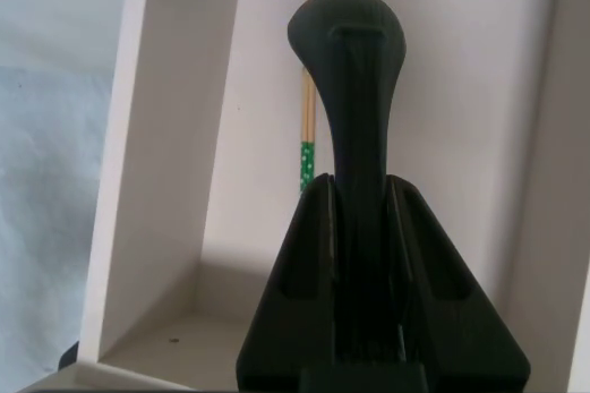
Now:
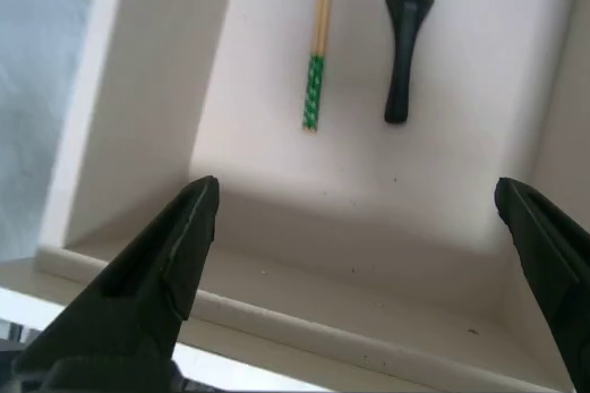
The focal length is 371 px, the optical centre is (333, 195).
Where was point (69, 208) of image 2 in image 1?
[101, 325]
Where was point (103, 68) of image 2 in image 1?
[119, 202]
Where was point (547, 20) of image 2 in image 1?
[517, 95]
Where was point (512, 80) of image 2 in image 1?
[489, 152]
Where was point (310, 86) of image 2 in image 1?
[304, 171]
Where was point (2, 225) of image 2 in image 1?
[40, 280]
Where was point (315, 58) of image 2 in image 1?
[306, 145]
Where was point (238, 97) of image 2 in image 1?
[240, 183]
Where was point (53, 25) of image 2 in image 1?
[70, 92]
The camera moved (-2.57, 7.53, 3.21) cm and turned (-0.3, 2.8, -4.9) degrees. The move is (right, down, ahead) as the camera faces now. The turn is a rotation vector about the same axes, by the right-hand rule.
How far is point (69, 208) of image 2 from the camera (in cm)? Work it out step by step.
Match in image 1: (101, 325)
Lens distortion: small
Without the rotation = (101, 325) rotated by (0.3, -2.8, 4.9) degrees = (65, 305)
Disparity in y = 305 - 208 = 97 px
Pixels from centre = 305 - 195 = 110 px
Depth = (focal length × move down - pixels from centre × move ahead) / disparity = (371 × 7.53 - 110 × 3.21) / 97 = (2793.63 - 353.1) / 97 = 2440.53 / 97 = 25.2 cm
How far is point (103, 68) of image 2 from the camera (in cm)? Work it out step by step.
Match in image 1: (119, 202)
Lens distortion: small
Without the rotation = (119, 202) rotated by (0.3, -2.8, 4.9) degrees = (94, 181)
Disparity in y = 181 - 68 = 113 px
Pixels from centre = 181 - 195 = -14 px
Depth = (focal length × move down - pixels from centre × move ahead) / disparity = (371 × 7.53 - (-14) × 3.21) / 113 = (2793.63 - (-44.94)) / 113 = 2838.57 / 113 = 25.1 cm
